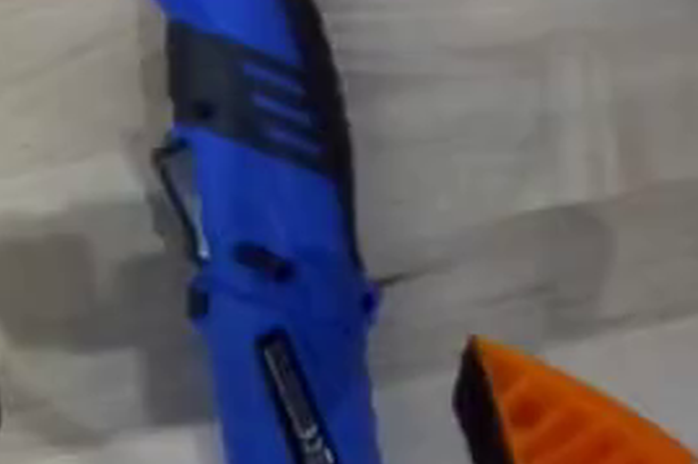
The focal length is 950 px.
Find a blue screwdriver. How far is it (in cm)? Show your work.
Pixel: (250, 159)
Edge pixels: (188, 306), (367, 274)
Size in the image = √((367 − 188)² + (306 − 274)²) = 182 px
True size ≈ 5.2 cm
Depth = focal length × true size ÷ size in the image = 950 × 5.2 ÷ 182 = 27.1 cm
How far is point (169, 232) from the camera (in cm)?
29.8
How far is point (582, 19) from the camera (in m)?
0.29
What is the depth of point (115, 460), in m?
0.32
